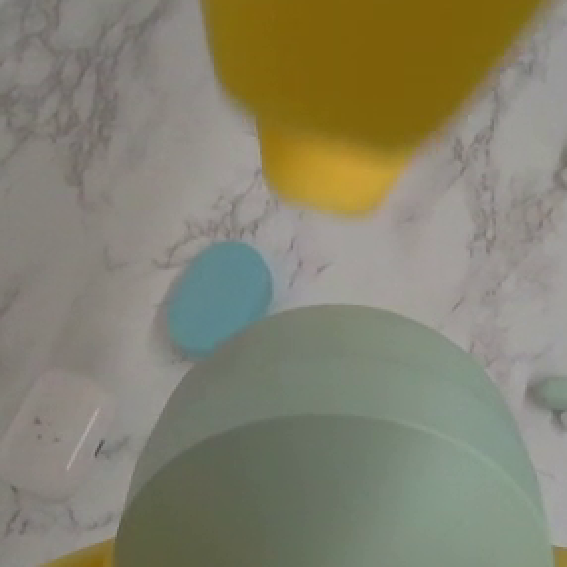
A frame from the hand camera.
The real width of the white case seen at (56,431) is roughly 42 millimeters.
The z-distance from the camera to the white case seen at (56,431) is 350 millimeters.
